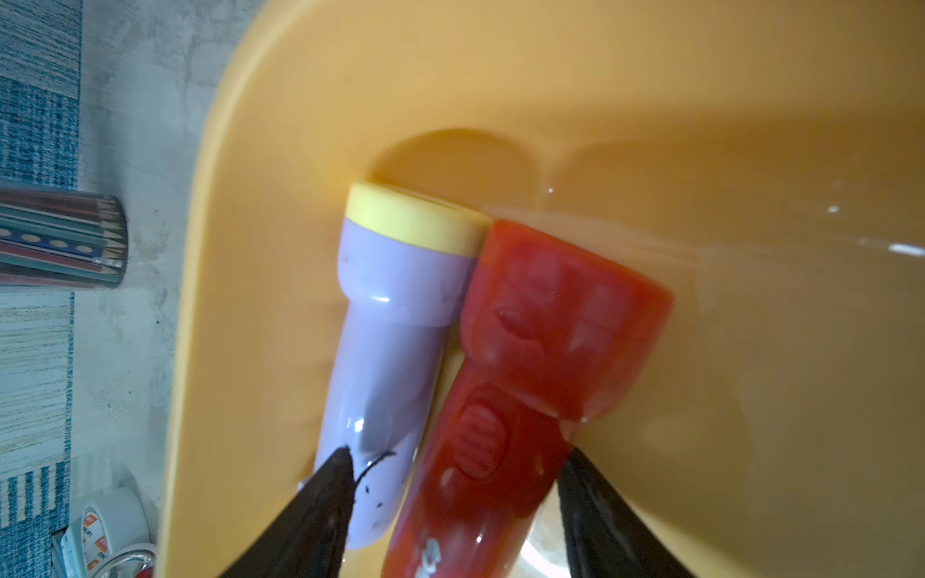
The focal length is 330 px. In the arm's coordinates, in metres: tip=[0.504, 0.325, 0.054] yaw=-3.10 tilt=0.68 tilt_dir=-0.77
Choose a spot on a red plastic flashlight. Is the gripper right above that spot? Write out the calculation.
Red plastic flashlight: pixel (563, 316)
Going straight down, the gripper lands at: (458, 471)
Gap right in the image ≈ 0.032 m
Gap up in the image ≈ 0.044 m
Image right, in the arm's axes = (cos(yaw), sin(yaw)) = (cos(-3.10), sin(-3.10)) = (-0.999, -0.042)
Image up, in the arm's axes = (-sin(yaw), cos(yaw)) = (0.042, -0.999)
Move = gap right * image right + gap up * image up = 0.032 * (-0.999, -0.042) + 0.044 * (0.042, -0.999) = (-0.030, -0.045) m
Goal = tip + move = (0.504, 0.325) + (-0.030, -0.045) = (0.474, 0.280) m
Distance to move = sqrt((-0.030)^2 + (-0.045)^2) = 0.054 m
Lined up (within 0.02 m)? 0.054 >= 0.02, so no
